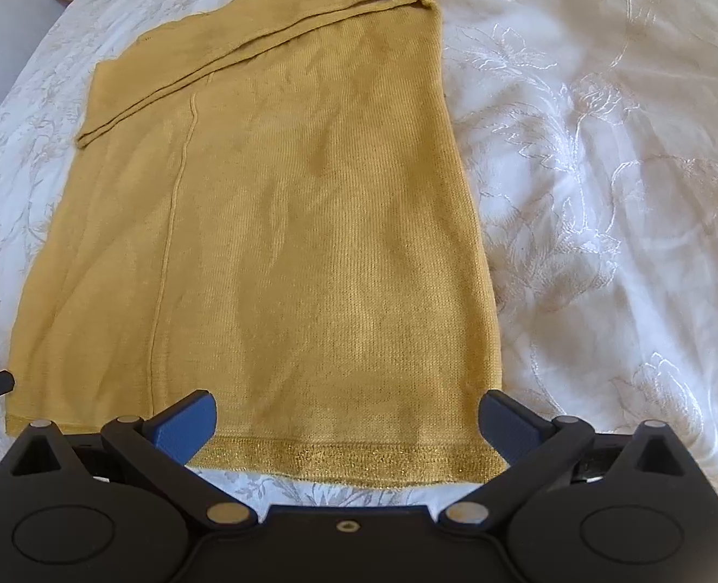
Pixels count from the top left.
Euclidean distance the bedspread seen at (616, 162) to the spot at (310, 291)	17.1 cm
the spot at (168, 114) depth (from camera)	29.8 cm
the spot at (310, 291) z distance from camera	19.7 cm
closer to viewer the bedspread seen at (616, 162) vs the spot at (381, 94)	The bedspread seen at (616, 162)
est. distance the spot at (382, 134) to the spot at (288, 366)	13.5 cm
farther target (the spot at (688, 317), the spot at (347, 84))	The spot at (347, 84)
